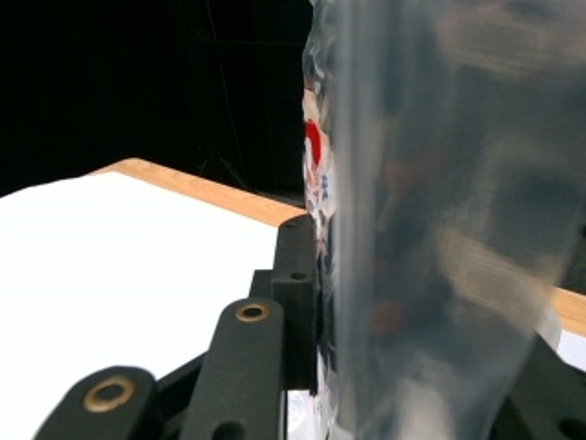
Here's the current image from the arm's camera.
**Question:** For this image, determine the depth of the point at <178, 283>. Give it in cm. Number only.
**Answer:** 39.1

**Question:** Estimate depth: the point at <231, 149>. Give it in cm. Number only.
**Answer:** 165.4

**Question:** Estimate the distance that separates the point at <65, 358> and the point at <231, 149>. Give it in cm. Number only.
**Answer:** 139.3

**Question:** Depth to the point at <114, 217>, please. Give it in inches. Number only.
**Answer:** 20.3

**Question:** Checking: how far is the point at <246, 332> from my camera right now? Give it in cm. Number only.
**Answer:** 6.8

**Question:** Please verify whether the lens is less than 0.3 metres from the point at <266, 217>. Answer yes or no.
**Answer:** no

